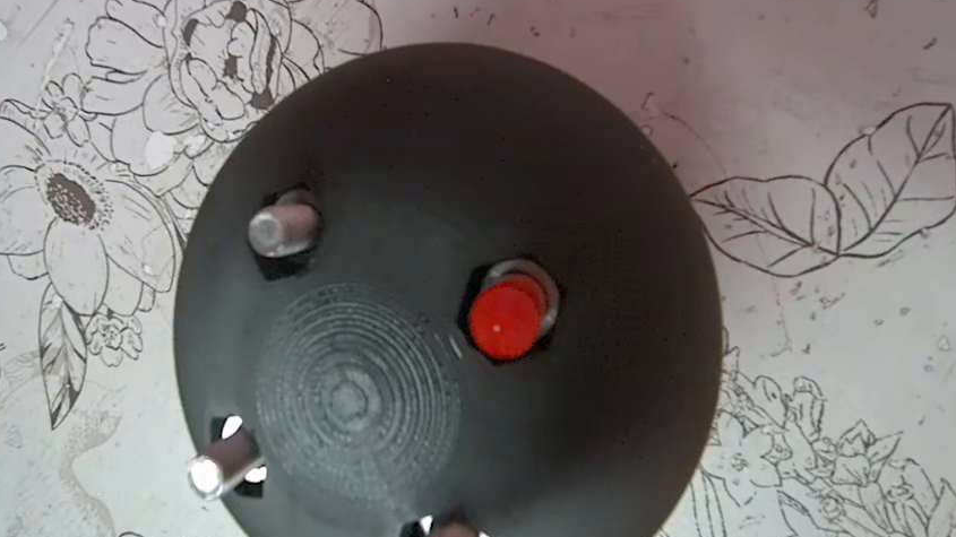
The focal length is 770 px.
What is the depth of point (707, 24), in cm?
20.9
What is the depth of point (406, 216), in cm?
12.4
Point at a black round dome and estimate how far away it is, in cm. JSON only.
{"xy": [458, 159], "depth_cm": 12.8}
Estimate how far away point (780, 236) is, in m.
0.207
